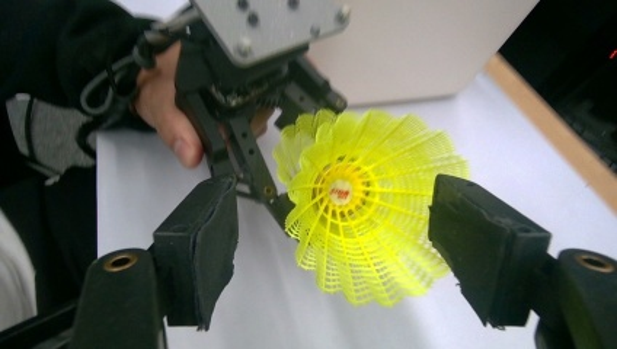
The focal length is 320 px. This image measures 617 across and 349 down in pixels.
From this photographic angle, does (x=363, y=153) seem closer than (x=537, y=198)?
Yes

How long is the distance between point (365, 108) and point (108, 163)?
0.261 m

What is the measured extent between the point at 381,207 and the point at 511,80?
0.460 metres

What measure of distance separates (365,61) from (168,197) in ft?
0.697

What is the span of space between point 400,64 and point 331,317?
24.3 cm

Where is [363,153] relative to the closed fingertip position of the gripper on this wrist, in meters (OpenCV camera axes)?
(0.021, -0.018, 0.057)

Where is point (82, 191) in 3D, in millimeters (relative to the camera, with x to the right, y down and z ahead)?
(-234, 18, 326)

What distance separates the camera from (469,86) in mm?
432

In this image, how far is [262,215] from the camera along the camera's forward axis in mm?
259

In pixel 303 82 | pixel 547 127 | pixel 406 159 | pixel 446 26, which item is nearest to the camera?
pixel 406 159

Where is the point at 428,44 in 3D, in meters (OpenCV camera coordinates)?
(0.116, -0.125, 0.303)

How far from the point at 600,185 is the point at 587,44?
1.138 metres

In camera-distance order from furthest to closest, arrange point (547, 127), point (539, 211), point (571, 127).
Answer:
1. point (571, 127)
2. point (547, 127)
3. point (539, 211)

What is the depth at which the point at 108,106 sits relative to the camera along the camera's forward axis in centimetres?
24.1

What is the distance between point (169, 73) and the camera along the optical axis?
18.0 cm

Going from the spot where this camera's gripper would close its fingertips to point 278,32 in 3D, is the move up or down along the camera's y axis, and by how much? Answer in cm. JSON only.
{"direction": "up", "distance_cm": 6.7}

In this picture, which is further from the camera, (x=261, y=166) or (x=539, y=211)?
(x=539, y=211)

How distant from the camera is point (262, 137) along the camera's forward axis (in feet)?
1.002

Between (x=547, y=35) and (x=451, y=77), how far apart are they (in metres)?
1.252

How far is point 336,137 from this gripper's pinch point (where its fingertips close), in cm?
5.8

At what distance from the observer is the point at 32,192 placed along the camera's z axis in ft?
1.025

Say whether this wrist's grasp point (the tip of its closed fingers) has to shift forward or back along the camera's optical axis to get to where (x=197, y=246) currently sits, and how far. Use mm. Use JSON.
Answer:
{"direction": "back", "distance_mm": 46}

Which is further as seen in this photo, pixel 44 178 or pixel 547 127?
pixel 547 127

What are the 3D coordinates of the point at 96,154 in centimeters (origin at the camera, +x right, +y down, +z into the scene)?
(-17.4, -1.6, 25.9)

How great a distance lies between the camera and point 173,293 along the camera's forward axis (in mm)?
67

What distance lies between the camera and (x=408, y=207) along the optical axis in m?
0.167

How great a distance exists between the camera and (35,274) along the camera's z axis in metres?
0.267
